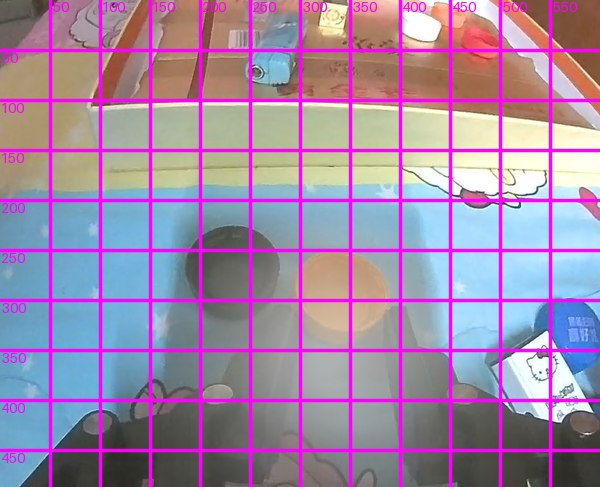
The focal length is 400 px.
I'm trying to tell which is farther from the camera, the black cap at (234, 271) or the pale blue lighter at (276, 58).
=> The pale blue lighter.
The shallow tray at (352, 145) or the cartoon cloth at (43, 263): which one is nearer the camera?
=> The cartoon cloth.
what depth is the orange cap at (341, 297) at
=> 12.8 cm.
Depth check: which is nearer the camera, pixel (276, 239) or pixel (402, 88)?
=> Pixel (276, 239).
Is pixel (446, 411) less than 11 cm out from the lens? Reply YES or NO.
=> YES.
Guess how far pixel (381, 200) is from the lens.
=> 16.6 cm.
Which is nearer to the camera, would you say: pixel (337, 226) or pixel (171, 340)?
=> Pixel (171, 340).
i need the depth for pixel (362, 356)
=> 12.7 cm.
